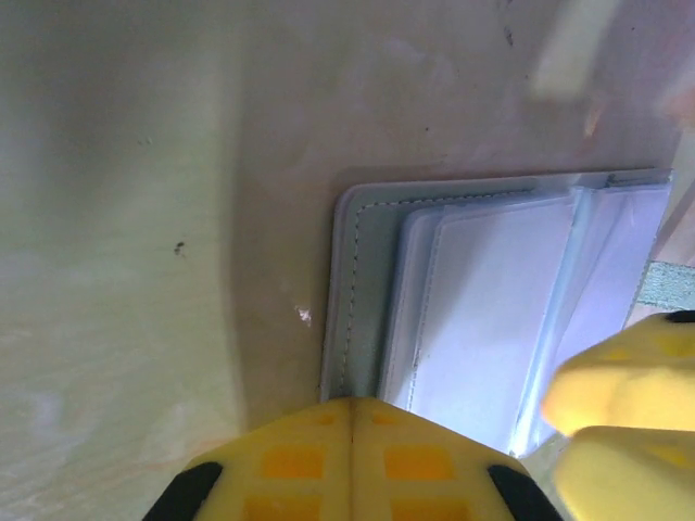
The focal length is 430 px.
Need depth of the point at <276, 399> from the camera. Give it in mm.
~84 millimetres.
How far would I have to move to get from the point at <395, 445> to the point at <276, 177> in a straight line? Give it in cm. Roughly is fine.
~5 centimetres.
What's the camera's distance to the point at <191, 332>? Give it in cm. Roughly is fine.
~7 centimetres.
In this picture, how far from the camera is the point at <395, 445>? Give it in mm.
~70 millimetres.
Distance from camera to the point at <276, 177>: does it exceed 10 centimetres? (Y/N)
N.
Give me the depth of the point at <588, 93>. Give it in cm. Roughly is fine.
~12 centimetres.
